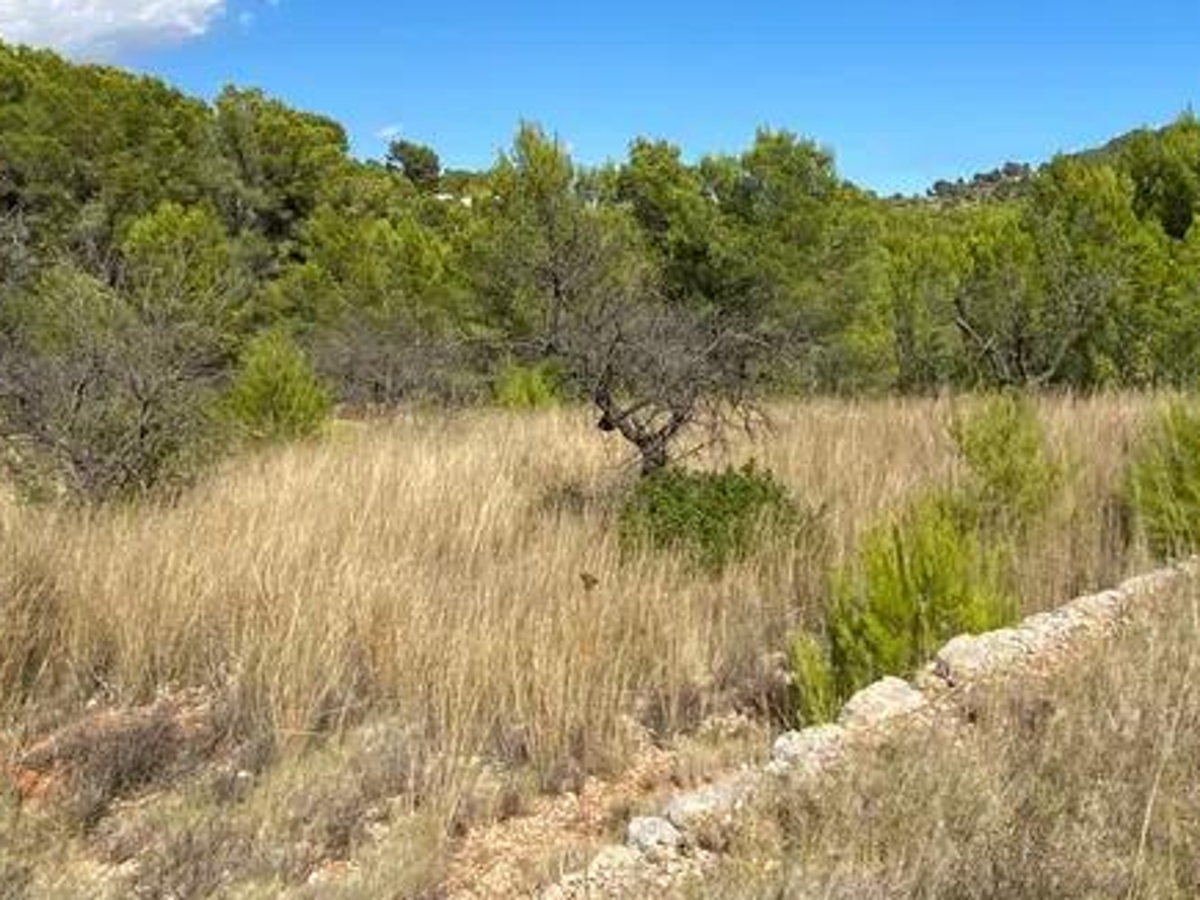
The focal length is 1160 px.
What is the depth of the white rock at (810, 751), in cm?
325.1
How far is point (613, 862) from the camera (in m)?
2.764
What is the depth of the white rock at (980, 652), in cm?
386.8
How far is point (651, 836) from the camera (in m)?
2.865
